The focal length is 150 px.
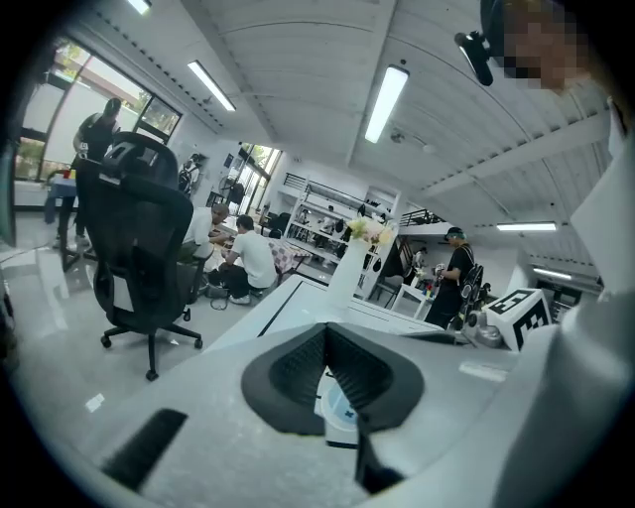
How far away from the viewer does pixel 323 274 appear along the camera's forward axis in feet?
10.804

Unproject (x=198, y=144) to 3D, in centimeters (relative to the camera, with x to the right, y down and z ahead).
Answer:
(-320.1, -274.0, 271.5)

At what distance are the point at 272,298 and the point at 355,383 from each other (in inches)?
13.64

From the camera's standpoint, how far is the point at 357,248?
47.0 cm

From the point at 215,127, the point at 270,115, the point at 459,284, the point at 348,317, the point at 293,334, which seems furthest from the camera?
the point at 215,127

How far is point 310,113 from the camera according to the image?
6.745 feet

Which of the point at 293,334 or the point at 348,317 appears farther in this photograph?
the point at 348,317

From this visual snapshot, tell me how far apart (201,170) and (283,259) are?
3765 mm

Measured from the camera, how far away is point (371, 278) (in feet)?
10.470

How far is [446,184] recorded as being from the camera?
7.334 feet

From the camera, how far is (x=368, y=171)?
3196 millimetres

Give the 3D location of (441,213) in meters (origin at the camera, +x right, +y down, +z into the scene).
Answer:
(3.008, -0.931, 3.196)

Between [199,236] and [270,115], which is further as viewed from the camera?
[270,115]

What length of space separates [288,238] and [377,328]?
2795 mm

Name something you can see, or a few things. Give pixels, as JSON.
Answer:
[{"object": "black office chair", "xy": [138, 248]}]

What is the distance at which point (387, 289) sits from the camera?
3.099 metres

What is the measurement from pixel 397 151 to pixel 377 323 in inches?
115.89

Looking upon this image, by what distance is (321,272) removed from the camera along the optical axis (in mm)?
3374
